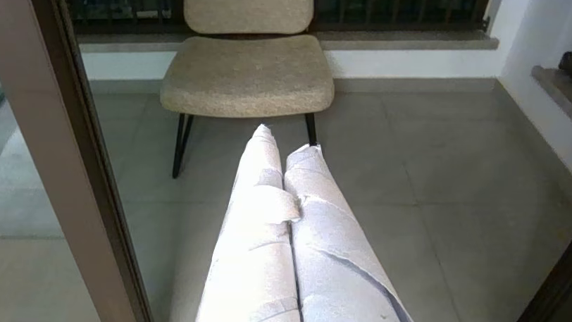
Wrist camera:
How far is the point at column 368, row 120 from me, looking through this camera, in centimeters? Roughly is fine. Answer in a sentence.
From the lens, the point at column 368, row 120 is about 217 cm away.
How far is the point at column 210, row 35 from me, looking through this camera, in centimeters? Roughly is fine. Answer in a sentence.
From the lens, the point at column 210, row 35 is about 205 cm away.
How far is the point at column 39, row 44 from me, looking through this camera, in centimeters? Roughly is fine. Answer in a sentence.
From the lens, the point at column 39, row 44 is about 57 cm away.
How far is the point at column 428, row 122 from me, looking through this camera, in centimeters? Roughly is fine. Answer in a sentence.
From the lens, the point at column 428, row 122 is about 216 cm away.
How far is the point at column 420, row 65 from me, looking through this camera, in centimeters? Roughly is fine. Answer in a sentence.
From the lens, the point at column 420, row 65 is about 234 cm away.
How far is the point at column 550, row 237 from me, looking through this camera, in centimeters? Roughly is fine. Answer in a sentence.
From the lens, the point at column 550, row 237 is about 165 cm away.
